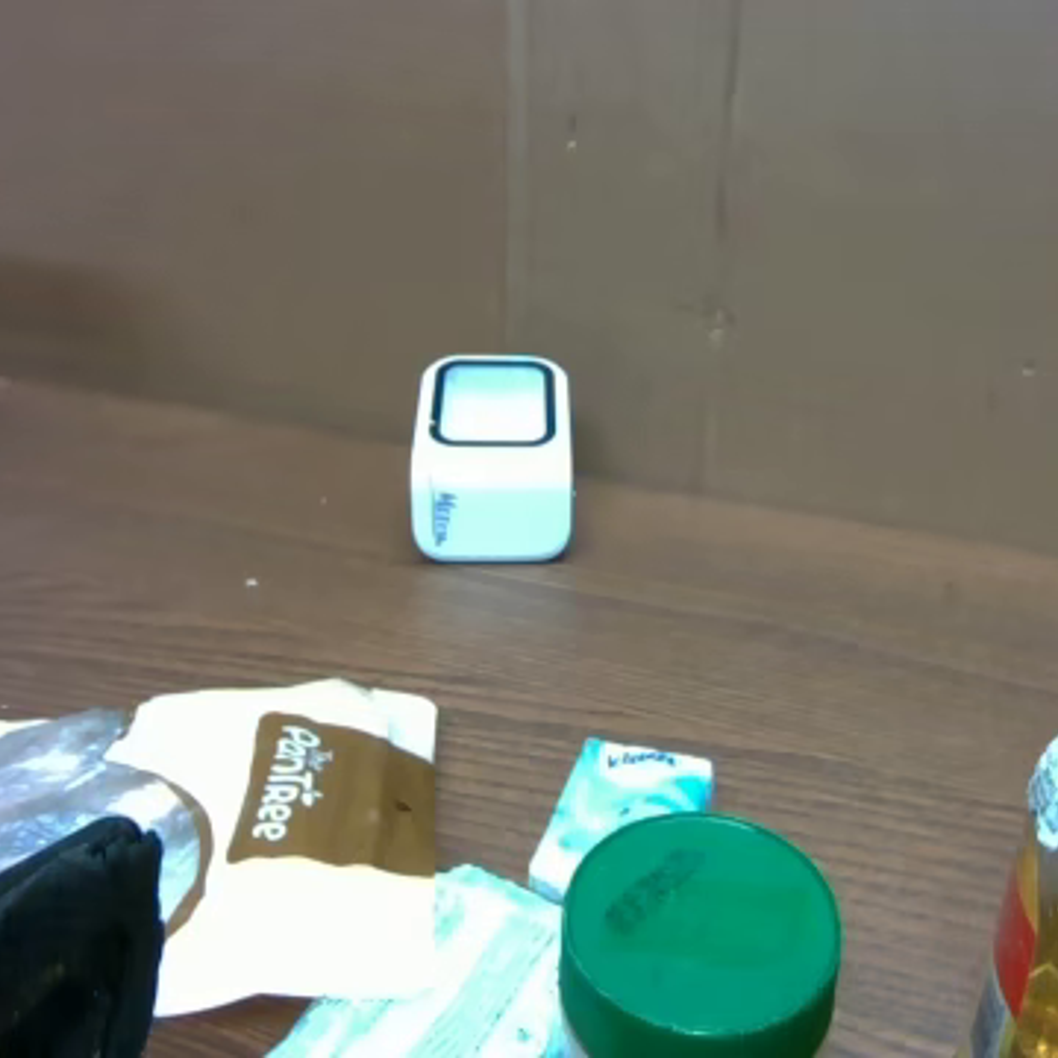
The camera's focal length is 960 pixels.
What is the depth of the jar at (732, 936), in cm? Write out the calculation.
True span ≈ 6.2 cm
Endpoints: (562, 936), (839, 936)
Span in pixels = 839 − 562 = 277 px
Depth = focal length × true span / span in pixels = 960 × 6.2 / 277 = 21.5 cm
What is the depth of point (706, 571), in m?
0.55
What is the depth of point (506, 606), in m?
0.50
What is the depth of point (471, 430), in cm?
54.4
